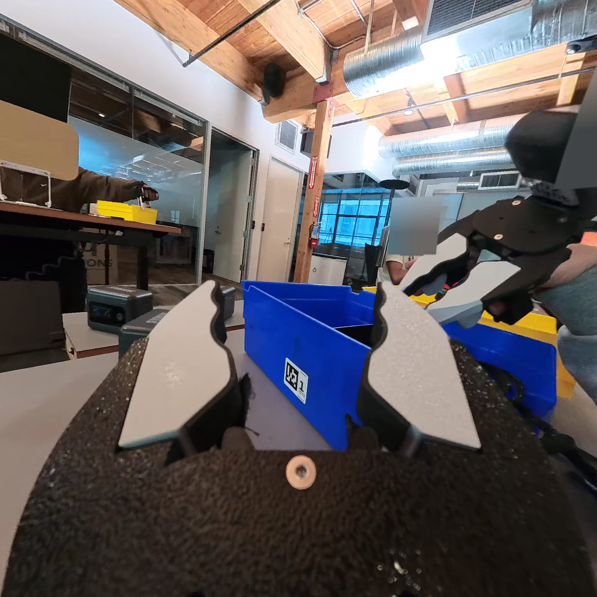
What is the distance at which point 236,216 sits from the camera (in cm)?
483.1

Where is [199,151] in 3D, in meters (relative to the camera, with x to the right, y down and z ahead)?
(-1.467, -2.178, 3.721)

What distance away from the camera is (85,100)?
275.9 cm

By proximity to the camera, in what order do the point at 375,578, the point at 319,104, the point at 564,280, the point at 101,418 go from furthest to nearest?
1. the point at 319,104
2. the point at 564,280
3. the point at 101,418
4. the point at 375,578

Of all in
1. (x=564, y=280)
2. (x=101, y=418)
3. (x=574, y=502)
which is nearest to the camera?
(x=101, y=418)

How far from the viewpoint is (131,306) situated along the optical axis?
0.34 metres

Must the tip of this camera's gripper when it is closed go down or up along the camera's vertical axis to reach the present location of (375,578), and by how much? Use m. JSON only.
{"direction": "down", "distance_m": 0.051}

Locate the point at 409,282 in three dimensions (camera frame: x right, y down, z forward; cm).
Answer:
(11.3, -1.6, 25.6)

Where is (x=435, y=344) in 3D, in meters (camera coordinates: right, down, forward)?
(0.047, 0.016, 0.085)

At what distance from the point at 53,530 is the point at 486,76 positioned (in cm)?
518.5

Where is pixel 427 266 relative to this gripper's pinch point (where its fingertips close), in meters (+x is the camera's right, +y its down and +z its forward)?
(0.130, -0.024, 0.109)

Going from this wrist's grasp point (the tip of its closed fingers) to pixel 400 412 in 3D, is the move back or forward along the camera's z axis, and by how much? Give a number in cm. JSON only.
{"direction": "back", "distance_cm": 7.9}

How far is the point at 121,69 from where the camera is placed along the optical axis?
9.234 ft

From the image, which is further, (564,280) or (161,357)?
(564,280)

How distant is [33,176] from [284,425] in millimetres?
1663

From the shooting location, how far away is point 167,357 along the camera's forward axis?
7.9 centimetres

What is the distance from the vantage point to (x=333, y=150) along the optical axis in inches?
195.67

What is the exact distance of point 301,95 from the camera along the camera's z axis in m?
3.76

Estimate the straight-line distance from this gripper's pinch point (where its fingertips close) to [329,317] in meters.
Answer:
0.30

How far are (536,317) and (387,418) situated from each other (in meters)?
0.58

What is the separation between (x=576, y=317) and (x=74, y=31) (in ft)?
14.04

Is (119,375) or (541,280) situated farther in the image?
(541,280)

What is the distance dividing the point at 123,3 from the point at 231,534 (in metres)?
4.49

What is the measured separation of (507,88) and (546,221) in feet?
14.05

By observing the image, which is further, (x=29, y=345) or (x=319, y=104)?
(x=319, y=104)

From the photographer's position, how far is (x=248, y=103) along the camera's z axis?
13.246 ft

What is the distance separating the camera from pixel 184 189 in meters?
3.66
